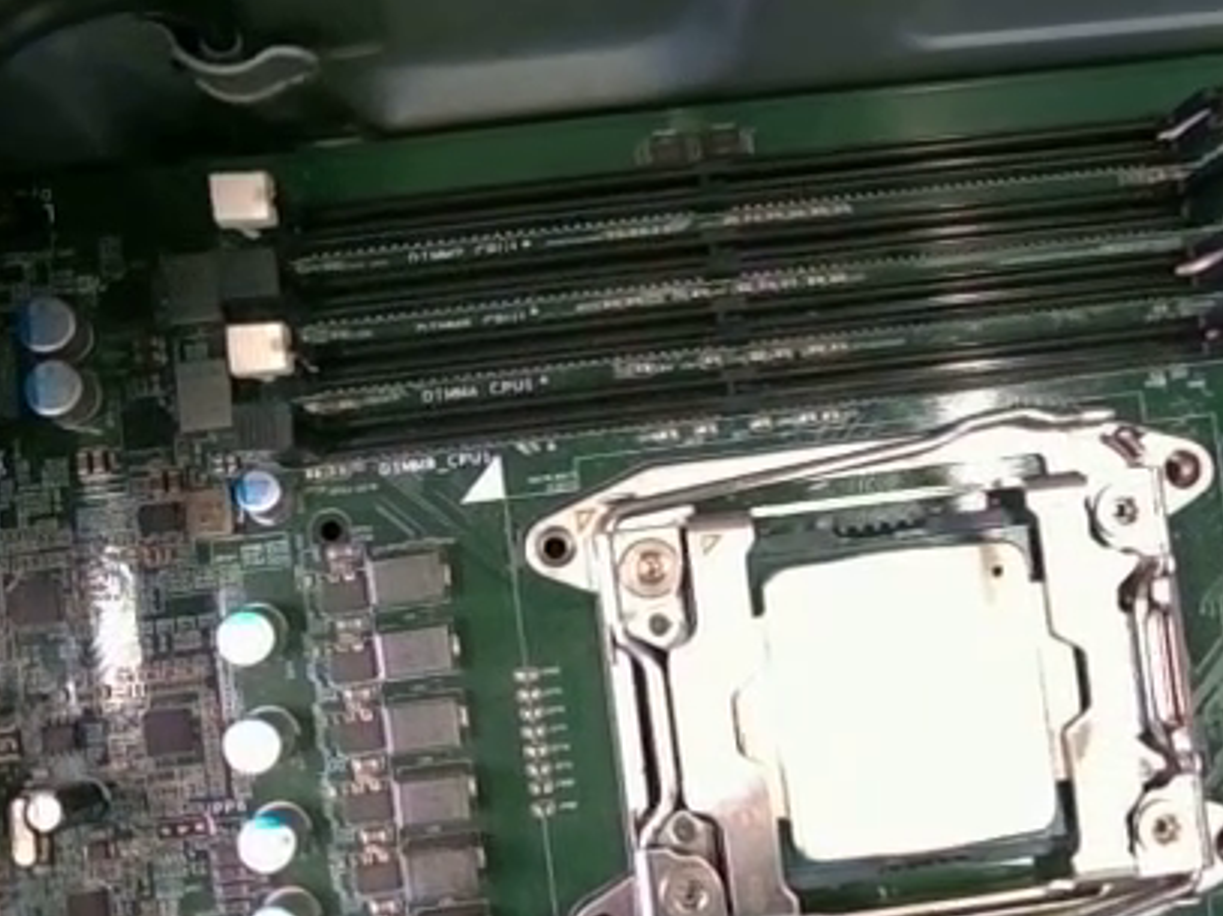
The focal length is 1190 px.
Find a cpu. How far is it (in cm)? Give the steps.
Location: (918, 698)
Endpoints: (877, 554), (912, 855)
Apparent span = sqrt((912 - 877)**2 + (855 - 554)**2) = 303 px
True span ~ 4.3 cm
Distance from the camera = focal length * true span / apparent span = 1190 * 4.3 / 303 = 16.9 cm
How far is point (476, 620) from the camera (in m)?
0.17
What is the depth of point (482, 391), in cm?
17.3
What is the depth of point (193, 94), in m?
0.16
